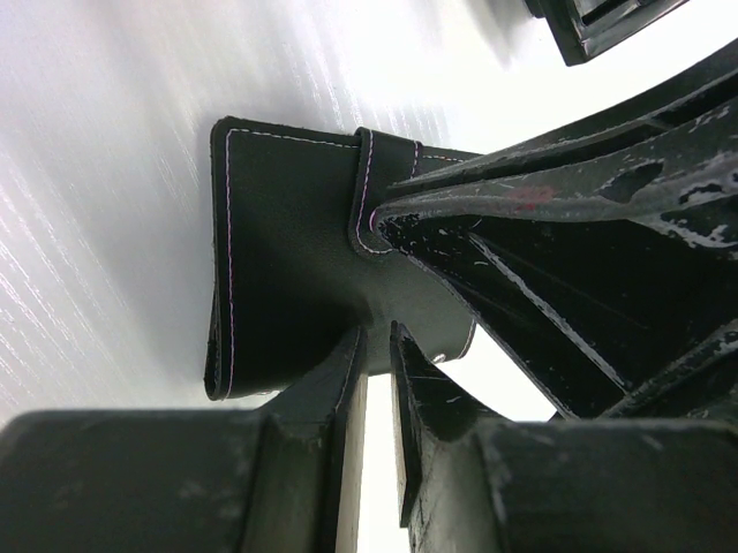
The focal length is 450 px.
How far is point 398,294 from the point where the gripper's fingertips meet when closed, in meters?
0.018

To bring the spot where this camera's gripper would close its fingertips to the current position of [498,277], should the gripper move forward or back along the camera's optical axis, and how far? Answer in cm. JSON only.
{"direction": "back", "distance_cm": 3.4}

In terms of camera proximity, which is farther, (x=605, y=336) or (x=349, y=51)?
(x=349, y=51)

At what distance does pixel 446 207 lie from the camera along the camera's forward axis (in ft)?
0.351

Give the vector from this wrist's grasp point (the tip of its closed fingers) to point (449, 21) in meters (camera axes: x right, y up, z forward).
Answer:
(0.027, 0.116, 0.020)

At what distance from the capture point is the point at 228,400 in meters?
0.136

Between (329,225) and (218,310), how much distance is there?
4.1cm

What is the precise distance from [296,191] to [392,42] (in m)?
0.069

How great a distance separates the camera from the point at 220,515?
0.098ft

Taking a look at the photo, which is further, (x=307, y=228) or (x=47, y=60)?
(x=307, y=228)

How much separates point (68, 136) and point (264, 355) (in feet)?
0.240

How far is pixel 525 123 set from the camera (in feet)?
0.687

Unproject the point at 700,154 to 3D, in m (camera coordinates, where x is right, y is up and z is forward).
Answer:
(0.045, 0.017, 0.061)

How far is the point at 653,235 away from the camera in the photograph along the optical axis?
81 mm

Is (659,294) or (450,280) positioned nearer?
(659,294)

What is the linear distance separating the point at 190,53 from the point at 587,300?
11.5cm

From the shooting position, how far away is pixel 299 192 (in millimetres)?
129

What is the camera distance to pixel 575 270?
3.81 inches

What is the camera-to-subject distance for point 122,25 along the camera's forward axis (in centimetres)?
10.5

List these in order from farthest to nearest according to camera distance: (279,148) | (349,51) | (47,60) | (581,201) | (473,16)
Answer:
(473,16) → (349,51) → (279,148) → (47,60) → (581,201)

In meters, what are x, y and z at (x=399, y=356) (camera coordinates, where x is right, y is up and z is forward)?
(0.006, -0.020, 0.112)

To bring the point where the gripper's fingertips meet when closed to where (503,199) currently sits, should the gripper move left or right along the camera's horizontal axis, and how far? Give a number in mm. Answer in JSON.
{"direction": "right", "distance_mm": 25}

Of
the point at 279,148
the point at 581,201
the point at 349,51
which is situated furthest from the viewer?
the point at 349,51

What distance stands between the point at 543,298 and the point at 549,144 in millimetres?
34

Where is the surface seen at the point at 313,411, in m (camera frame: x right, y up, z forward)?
(-0.011, -0.023, 0.078)

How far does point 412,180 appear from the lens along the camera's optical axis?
0.130 m
